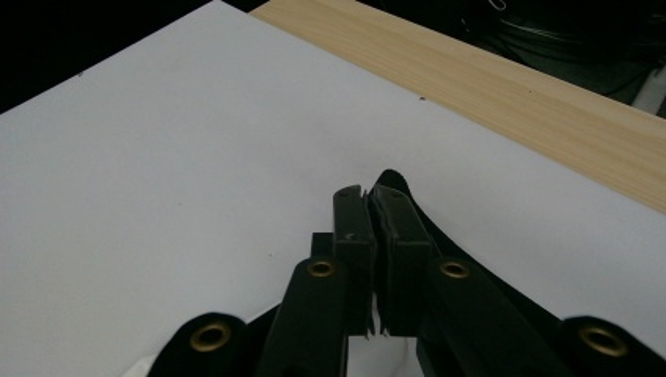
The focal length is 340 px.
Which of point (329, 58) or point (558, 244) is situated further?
point (329, 58)

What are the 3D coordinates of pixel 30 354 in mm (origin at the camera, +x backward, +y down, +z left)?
(-135, 66, 120)

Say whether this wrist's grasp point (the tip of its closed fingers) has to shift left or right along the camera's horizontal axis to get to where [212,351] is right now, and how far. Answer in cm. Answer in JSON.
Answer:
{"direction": "left", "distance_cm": 2.8}

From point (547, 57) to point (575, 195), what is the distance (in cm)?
138.4

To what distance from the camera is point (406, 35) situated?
0.281 meters

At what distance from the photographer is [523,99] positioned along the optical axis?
0.231 meters

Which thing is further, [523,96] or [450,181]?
[523,96]

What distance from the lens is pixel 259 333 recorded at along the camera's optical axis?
64 millimetres

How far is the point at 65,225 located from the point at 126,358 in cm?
8.0

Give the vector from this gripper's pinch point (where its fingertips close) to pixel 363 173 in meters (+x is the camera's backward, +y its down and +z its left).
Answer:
(-0.064, -0.014, -0.007)

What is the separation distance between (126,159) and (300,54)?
13.0cm

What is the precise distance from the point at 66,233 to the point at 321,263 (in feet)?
0.517

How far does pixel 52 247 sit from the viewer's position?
0.162 metres

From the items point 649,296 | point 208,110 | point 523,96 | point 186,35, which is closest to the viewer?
point 649,296

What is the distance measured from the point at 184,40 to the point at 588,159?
284 mm

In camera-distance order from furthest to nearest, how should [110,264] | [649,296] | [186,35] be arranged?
[186,35], [110,264], [649,296]

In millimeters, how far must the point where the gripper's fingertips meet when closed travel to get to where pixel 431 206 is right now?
63

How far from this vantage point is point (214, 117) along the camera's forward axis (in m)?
0.206

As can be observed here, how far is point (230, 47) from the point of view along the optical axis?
247 millimetres

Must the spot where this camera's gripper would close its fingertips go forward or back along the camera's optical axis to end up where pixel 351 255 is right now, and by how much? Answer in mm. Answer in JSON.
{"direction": "back", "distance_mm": 35}

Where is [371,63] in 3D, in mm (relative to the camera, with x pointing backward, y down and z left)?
(-262, -96, -30)

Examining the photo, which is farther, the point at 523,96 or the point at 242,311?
the point at 523,96

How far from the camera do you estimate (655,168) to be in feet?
0.632

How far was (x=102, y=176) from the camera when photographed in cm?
18.5

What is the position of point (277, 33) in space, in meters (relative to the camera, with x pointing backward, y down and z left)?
(-0.253, -0.115, 0.041)

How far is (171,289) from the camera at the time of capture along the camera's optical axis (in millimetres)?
146

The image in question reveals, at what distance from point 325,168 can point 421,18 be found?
44.65 inches
